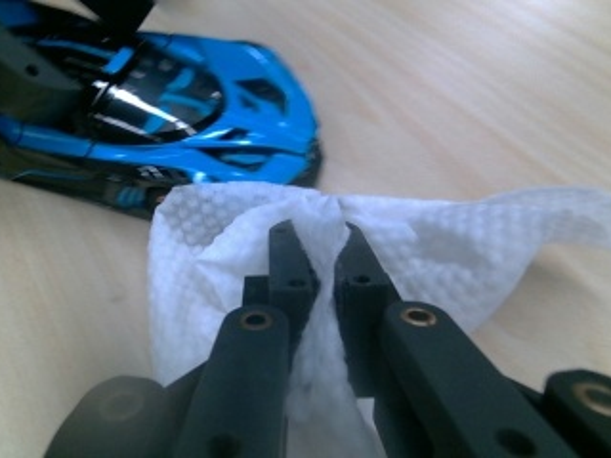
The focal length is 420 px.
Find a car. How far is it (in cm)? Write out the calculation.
Position in the image: (189, 113)
Endpoints: (82, 197), (113, 30)
Size in the image = √((113 − 82)² + (197 − 30)²) = 170 px
Real size ≈ 5.5 cm
Depth = focal length × real size / size in the image = 420 × 5.5 / 170 = 13.6 cm
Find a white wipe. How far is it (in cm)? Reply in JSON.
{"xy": [455, 249], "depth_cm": 9.2}
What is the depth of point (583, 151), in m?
0.149
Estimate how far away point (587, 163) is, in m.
0.146
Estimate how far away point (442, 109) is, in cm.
16.1
